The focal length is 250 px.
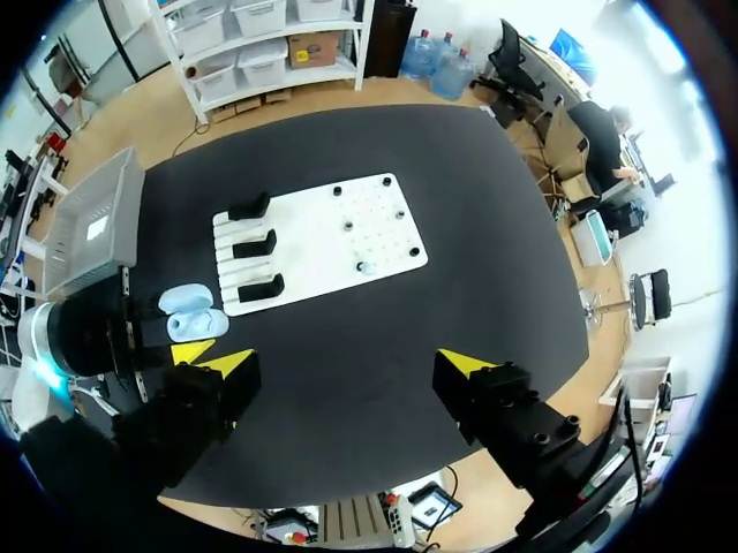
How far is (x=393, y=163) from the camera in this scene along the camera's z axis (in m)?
0.386

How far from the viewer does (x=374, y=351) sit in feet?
1.025

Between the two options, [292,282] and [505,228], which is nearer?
[292,282]

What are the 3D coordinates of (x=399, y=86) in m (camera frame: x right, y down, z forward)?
(0.348, -1.417, 1.486)

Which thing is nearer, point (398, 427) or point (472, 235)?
point (398, 427)

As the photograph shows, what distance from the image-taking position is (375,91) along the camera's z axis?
1443 mm

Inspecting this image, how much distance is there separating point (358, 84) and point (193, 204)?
1631mm

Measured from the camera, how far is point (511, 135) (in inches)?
56.48

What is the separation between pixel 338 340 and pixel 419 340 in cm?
11.1

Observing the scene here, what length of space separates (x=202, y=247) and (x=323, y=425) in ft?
1.042

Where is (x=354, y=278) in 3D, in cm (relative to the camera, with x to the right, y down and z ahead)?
(0.0, 1.2, 32.8)

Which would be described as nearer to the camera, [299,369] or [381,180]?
[299,369]

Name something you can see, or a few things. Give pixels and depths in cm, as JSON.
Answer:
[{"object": "case", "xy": [190, 312], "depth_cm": 15.4}, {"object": "board", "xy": [317, 242], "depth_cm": 33.4}]

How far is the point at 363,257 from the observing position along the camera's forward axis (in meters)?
0.336

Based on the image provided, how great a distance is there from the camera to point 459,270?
13.80 inches

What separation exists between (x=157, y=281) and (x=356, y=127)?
0.445m

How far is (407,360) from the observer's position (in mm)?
313

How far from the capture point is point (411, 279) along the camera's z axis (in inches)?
13.39
